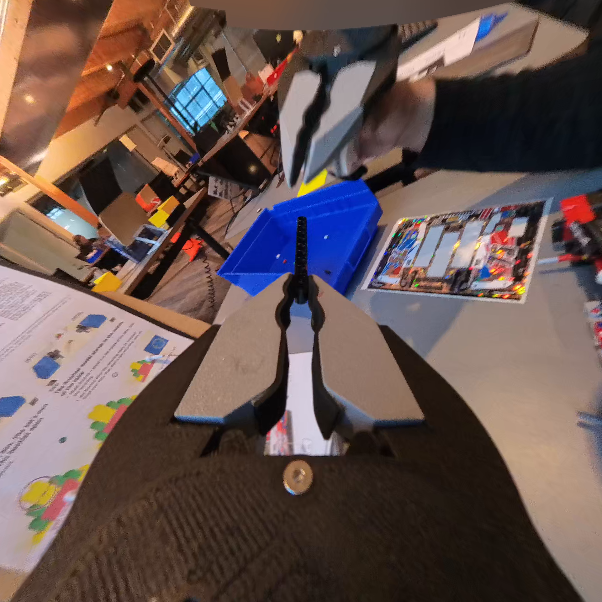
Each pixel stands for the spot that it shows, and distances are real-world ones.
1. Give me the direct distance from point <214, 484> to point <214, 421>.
approx. 0.017 m
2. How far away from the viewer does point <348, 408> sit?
approx. 0.067 m
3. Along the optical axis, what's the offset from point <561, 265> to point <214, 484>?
approx. -0.215 m
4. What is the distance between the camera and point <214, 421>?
approx. 0.064 m
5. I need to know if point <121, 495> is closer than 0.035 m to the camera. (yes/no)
no
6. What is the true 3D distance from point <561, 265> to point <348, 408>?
approx. 0.333 m
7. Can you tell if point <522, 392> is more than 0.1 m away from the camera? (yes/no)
yes
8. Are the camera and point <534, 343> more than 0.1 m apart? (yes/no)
yes
